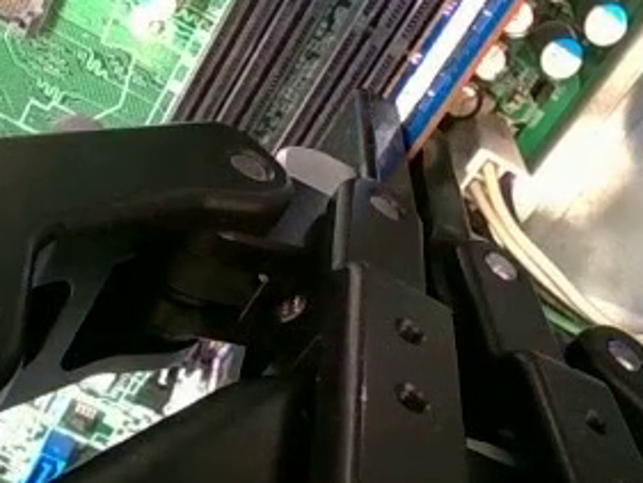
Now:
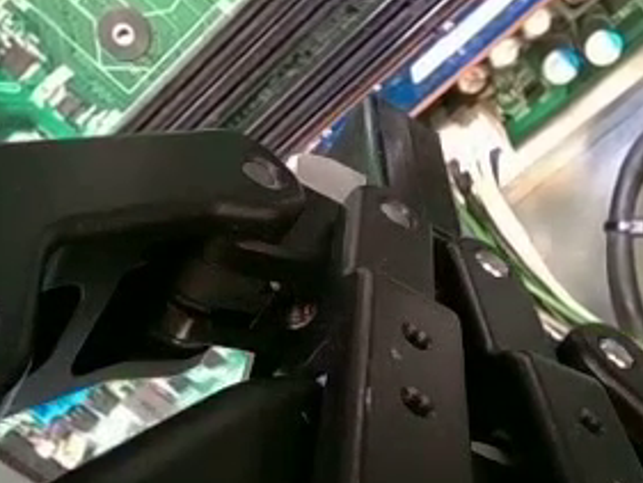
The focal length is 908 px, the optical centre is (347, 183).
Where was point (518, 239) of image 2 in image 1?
[551, 276]
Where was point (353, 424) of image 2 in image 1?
on the gripper
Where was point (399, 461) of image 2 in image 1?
on the gripper
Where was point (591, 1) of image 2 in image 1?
out of view
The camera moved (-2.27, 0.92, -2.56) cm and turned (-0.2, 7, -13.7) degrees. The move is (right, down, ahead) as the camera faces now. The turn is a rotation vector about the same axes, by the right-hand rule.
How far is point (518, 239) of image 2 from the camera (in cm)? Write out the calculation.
Same point in image 1: (551, 276)
Lens distortion: small
Corrected for the turn = (551, 276) rotated by (0.2, -7, 13.7) degrees = (411, 303)
Disparity in x = 411 - 518 = -107 px
Pixels from centre = 411 - 347 = 64 px
Depth = (focal length · move right - pixels from centre · move ahead) / disparity = (908 · (-2.27) - 64 · (-2.56)) / (-107) = (-2061.16 - (-163.84)) / (-107) = -1897.32 / (-107) = 17.7 cm
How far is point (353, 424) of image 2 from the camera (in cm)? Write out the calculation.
Same point in image 1: it moves with the camera, so can't triangulate
Depth by eye ≈ 7.7 cm
